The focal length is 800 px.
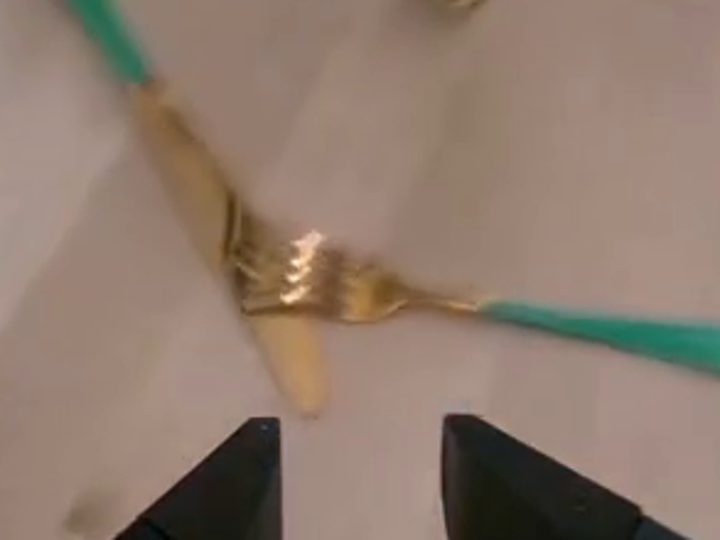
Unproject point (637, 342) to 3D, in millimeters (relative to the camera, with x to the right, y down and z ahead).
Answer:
(85, 23, 257)

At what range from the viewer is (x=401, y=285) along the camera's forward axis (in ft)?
0.843

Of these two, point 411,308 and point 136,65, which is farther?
point 136,65

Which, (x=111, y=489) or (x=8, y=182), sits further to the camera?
(x=8, y=182)

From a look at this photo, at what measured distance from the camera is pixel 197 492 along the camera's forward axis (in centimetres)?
7.8

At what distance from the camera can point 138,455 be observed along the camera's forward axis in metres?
0.223

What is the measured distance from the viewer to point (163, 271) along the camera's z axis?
25.0 cm

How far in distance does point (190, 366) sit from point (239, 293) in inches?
1.12

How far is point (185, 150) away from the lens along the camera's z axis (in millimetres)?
272

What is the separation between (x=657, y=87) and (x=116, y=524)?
239 mm

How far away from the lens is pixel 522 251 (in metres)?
0.268

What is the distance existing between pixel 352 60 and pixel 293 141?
4.2cm

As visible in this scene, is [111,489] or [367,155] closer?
[111,489]

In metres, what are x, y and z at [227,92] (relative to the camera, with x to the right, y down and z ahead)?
(-0.048, -0.063, 0.286)

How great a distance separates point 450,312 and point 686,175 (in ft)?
0.331

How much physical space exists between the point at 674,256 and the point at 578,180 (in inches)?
1.57

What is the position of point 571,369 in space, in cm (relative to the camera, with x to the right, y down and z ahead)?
(6.4, 3.1, 25.1)

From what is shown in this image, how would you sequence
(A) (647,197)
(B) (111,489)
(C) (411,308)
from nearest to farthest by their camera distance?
(B) (111,489) < (C) (411,308) < (A) (647,197)

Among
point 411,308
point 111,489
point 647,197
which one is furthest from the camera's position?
point 647,197

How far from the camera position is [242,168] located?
0.891 feet

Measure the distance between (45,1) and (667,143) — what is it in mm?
232

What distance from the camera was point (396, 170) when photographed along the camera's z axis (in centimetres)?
27.8

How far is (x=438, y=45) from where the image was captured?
305mm
